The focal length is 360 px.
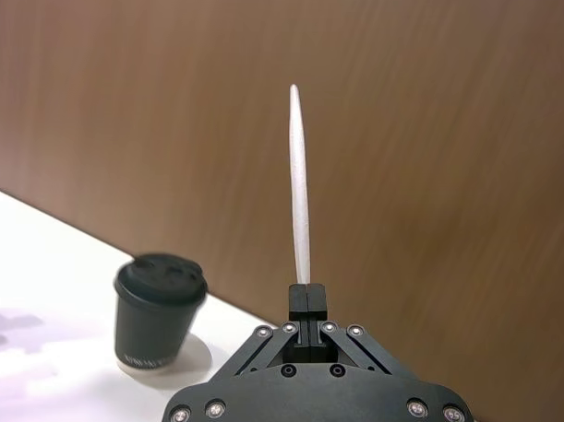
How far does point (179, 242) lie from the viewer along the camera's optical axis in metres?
0.538

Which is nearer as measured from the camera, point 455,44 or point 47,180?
point 455,44

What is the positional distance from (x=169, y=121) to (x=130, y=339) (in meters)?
0.296

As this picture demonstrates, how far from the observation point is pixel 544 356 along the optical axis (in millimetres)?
419

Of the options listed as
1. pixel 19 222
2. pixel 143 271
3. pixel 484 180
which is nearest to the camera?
pixel 143 271

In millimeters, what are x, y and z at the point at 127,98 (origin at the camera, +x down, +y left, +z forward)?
(-162, 220, 515)

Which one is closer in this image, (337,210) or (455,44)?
(455,44)

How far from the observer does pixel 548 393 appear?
1.396 feet

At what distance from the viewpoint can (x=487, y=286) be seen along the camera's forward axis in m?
0.423

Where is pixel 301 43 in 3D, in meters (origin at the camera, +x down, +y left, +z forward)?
(-0.200, -0.023, 0.431)

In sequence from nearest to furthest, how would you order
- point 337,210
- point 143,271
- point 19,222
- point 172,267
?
point 143,271
point 172,267
point 337,210
point 19,222

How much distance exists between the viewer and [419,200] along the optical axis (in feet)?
1.399

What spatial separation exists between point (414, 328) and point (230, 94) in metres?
0.383

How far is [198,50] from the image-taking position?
0.471m

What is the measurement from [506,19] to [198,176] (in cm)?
40.3

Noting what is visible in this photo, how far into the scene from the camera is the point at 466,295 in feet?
1.417

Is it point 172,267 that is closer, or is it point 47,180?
point 172,267

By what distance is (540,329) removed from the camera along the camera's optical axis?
0.414m

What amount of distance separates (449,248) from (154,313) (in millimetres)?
332

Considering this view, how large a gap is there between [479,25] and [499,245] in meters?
0.241

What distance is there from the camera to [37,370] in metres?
0.331

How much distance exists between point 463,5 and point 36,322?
562mm

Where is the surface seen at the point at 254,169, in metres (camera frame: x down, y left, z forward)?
(-0.054, 0.037, 0.480)
